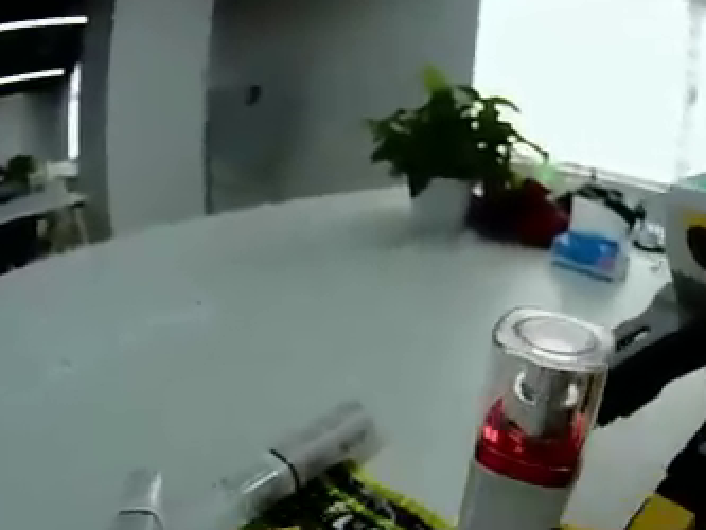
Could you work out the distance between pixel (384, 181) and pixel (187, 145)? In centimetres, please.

The distance is about 127.8cm.

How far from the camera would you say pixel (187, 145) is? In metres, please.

Close to 2.688m.

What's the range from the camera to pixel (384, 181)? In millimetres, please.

Maybe 2710mm.

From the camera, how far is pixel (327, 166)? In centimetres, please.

Pixel (327, 166) sits about 290.4cm away.

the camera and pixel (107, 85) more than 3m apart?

no

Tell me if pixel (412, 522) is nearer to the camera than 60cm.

yes

